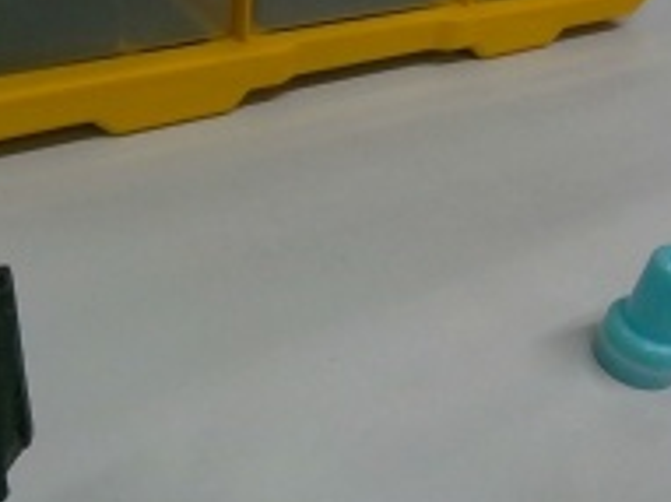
* **the plug at <655, 321> range from camera (centimeters):** 20.8
* **estimated 3D distance, the plug at <655, 321> to the spot at pixel <226, 454> (centimeters):** 12.0
* **closer to camera (the spot at pixel <279, 366> vs the spot at pixel <328, 68>):** spot at pixel <279, 366>
* **camera-to-spot at pixel <286, 68> distance (centimeters):** 31.7
* **the spot at pixel <296, 19> distance from viewpoint (centimeters):** 31.8
